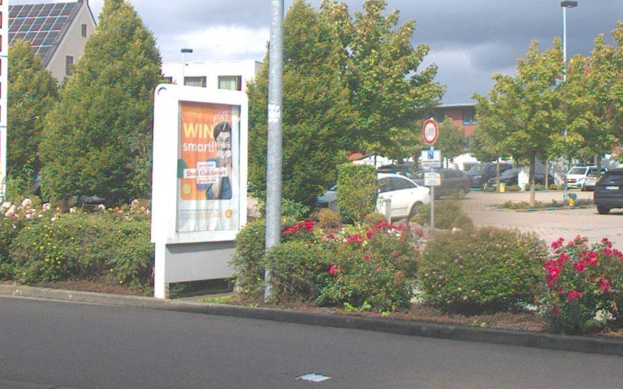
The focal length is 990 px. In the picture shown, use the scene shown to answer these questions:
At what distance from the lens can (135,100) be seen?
3232cm

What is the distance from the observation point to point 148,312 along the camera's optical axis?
38.3 feet

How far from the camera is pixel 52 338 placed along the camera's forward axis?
9.77 meters

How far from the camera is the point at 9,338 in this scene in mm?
9881

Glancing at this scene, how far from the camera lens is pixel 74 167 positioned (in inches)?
1286

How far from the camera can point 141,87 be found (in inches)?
1293

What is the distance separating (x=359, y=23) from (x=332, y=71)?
19.5 feet

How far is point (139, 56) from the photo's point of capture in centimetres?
3302

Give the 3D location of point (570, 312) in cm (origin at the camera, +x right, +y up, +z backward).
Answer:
(245, -106, -938)

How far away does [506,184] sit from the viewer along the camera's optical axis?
60855mm

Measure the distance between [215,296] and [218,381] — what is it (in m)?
5.98

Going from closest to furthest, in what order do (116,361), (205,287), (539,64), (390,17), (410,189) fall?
(116,361) → (205,287) → (410,189) → (390,17) → (539,64)

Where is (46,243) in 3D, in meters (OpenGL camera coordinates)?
(-3.55, -0.62, -13.47)

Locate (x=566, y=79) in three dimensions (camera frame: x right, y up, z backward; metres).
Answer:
(10.42, 4.45, -40.18)

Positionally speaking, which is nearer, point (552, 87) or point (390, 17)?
point (390, 17)

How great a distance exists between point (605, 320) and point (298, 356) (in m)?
2.97

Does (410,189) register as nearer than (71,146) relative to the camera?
Yes

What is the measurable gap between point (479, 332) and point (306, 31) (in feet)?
60.0

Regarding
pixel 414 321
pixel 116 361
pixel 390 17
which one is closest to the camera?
pixel 116 361

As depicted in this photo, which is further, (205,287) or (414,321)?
(205,287)

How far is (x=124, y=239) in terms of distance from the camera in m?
14.2

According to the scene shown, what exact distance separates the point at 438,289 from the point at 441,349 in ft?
4.64

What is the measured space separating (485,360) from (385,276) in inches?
93.3
